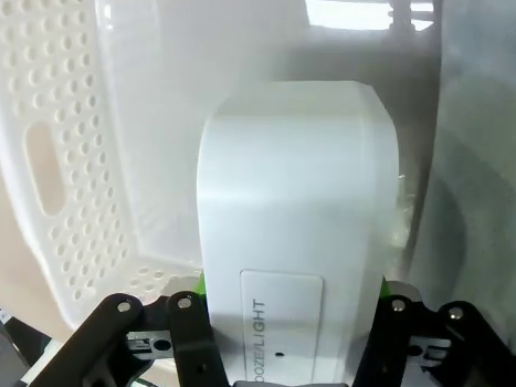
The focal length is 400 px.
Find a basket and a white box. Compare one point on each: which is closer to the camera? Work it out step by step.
Basket: pixel (39, 82), depth: about 17.2 cm
White box: pixel (292, 194), depth: about 8.0 cm
Compare the depths: 8.0 < 17.2
Closer: white box
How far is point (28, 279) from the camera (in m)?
0.395
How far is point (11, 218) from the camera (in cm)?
35.1
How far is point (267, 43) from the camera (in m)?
0.180
